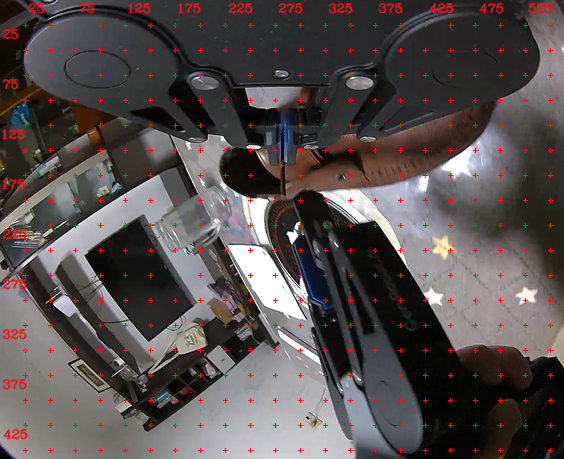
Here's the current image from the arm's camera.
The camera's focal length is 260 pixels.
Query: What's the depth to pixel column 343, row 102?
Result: 0.2 ft
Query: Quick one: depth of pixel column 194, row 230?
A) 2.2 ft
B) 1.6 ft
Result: B) 1.6 ft
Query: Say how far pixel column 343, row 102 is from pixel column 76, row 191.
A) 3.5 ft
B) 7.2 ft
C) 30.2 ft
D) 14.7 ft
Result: B) 7.2 ft
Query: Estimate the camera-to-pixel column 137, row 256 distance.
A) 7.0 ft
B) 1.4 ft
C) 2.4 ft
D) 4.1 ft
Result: A) 7.0 ft
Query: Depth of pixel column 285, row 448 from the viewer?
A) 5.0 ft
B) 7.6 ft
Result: A) 5.0 ft
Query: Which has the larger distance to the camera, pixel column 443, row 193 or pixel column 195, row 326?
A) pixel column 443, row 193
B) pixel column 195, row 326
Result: B) pixel column 195, row 326
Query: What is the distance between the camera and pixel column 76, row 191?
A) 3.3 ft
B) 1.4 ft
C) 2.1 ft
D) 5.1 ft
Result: D) 5.1 ft
